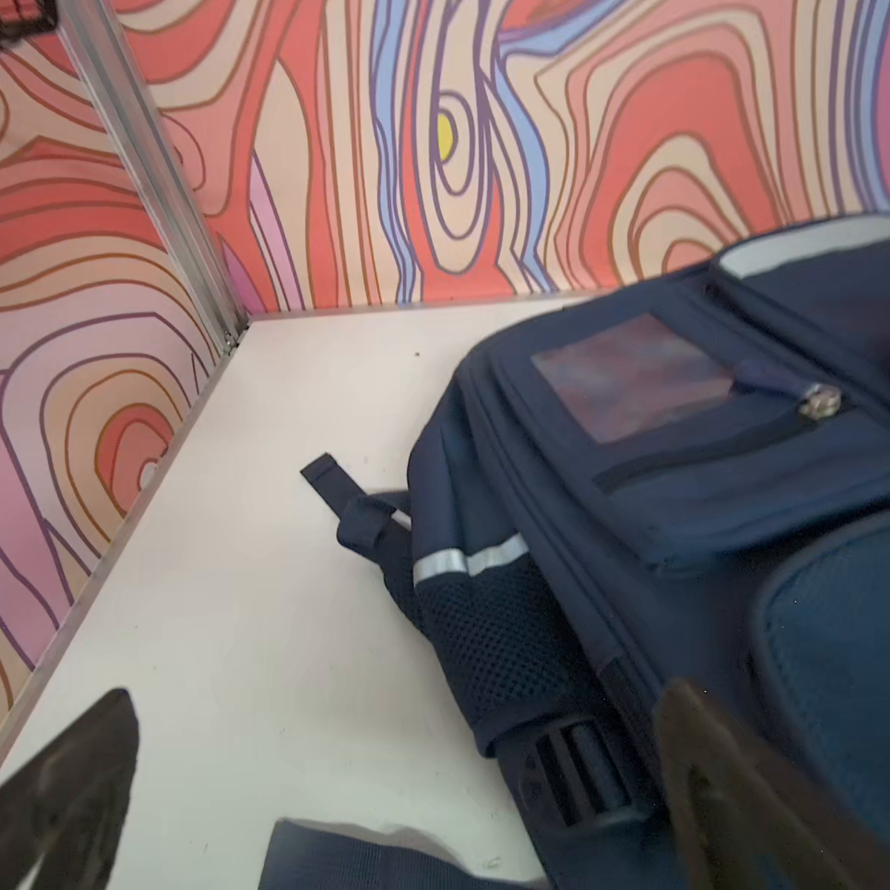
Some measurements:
> Need the left-right offset of the black buckle near (572, 771) wrt the fingertips.
Right by 2.7 in.
> How far ahead of your fingertips is the black buckle near (572, 771), counting only the way the gripper faces?
About 1.7 in.
> Teleop check: in the wrist view, should I jog up or down to line up with the black buckle near (572, 771), and how far?
Down by 3.4 in.
